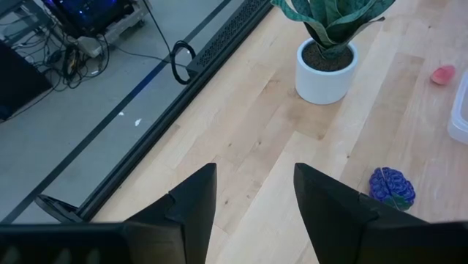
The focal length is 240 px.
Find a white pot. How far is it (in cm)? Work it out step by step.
Pixel: (322, 86)
Edges: (296, 69), (352, 76)
Apparent size = sqrt((352 - 296)**2 + (76 - 69)**2) = 56 px
Actual size ~ 8.8 cm
Distance = focal length * actual size / apparent size = 240 * 8.8 / 56 = 37.7 cm
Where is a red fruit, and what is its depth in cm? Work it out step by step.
Pixel: (444, 73)
Edges: (438, 68), (450, 80)
Apparent size = sqrt((450 - 438)**2 + (80 - 68)**2) = 17 px
Actual size ~ 2.8 cm
Distance = focal length * actual size / apparent size = 240 * 2.8 / 17 = 39.5 cm
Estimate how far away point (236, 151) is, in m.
0.401
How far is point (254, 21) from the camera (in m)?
0.546
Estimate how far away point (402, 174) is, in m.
0.303
